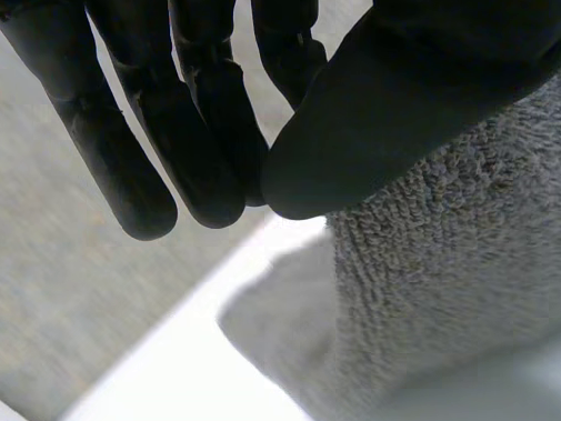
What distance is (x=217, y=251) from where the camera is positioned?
70.0 centimetres

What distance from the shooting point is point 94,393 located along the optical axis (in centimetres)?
63.8

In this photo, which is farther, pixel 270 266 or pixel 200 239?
pixel 200 239

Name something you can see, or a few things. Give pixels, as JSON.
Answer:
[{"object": "towel", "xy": [464, 274]}]

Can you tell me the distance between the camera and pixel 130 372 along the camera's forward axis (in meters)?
0.602

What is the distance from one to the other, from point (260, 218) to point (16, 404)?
0.477 m

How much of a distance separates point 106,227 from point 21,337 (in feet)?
0.693

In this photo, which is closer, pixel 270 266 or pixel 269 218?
pixel 270 266

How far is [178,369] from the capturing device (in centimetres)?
49.6

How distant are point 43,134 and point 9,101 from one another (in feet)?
0.202

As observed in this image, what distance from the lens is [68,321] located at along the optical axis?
651 mm

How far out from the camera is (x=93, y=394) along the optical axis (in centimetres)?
63.8

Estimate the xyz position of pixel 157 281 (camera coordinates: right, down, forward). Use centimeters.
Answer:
(-19.6, 11.3, 68.0)

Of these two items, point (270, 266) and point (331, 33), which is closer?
point (270, 266)

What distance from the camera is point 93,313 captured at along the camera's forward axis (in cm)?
66.0

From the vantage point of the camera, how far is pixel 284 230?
625 millimetres

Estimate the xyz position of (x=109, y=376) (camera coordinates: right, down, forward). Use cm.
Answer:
(-26.7, 25.9, 65.8)

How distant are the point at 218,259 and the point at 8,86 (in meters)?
0.390
